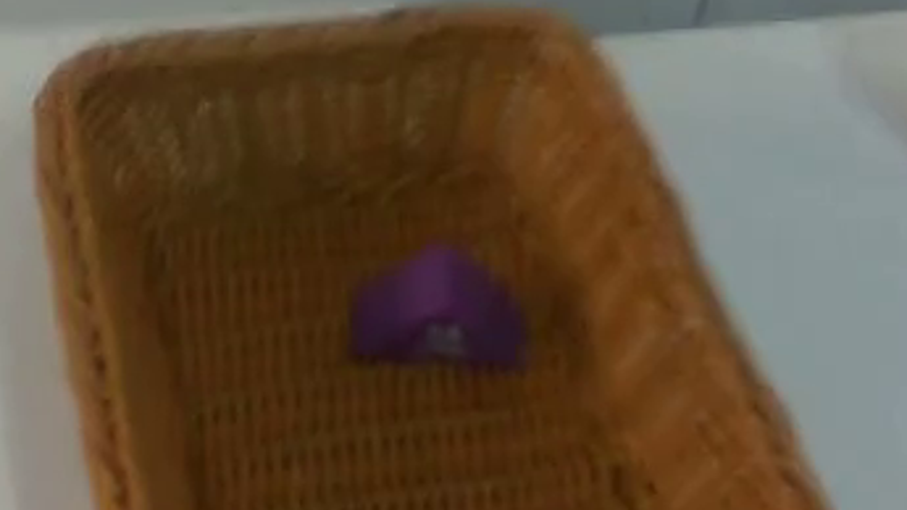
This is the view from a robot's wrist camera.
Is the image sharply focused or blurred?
The image is noticeably blurred, with fine details appearing soft.
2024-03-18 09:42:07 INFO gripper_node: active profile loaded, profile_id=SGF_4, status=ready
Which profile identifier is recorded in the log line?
The recorded profile identifier is SGF_4.
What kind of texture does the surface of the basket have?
The basket has a woven, wicker-like texture.
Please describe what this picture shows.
The picture shows a brown wicker basket on a pale surface, with a single purple angular object resting inside it.
distance camera the block at (435, 308)
Answer in cm.
54.9
